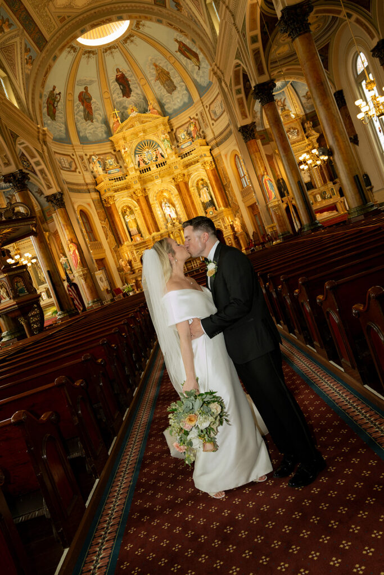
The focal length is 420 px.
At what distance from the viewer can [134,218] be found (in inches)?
1111

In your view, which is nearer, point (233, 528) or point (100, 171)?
point (233, 528)

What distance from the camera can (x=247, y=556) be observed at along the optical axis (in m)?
2.07

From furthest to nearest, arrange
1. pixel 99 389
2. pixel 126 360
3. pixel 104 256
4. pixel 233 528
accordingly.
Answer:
pixel 104 256, pixel 126 360, pixel 99 389, pixel 233 528

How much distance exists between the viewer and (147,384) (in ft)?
19.8

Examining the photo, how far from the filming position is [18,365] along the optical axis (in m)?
5.67

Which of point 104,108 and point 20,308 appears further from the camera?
point 104,108

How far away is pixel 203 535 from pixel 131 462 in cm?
141

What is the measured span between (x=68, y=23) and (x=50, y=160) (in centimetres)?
657

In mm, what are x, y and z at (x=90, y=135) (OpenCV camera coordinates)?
(-6648, -10027, 27656)

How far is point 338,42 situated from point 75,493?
21.4 meters

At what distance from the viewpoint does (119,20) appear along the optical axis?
21578 mm

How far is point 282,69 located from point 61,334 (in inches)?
729

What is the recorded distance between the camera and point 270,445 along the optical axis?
3168mm

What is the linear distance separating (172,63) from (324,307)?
26.4 m

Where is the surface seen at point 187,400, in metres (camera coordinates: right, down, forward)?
(-0.03, 0.66, 2.48)

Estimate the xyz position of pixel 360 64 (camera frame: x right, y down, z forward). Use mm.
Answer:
(7113, -9432, 17812)

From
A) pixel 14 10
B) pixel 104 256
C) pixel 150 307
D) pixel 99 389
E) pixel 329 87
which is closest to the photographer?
pixel 150 307

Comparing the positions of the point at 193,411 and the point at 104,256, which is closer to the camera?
the point at 193,411

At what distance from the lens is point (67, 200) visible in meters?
23.5

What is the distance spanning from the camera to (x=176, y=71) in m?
26.4

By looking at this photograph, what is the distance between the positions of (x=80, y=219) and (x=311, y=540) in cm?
2445

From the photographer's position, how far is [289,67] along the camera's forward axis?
2114 centimetres
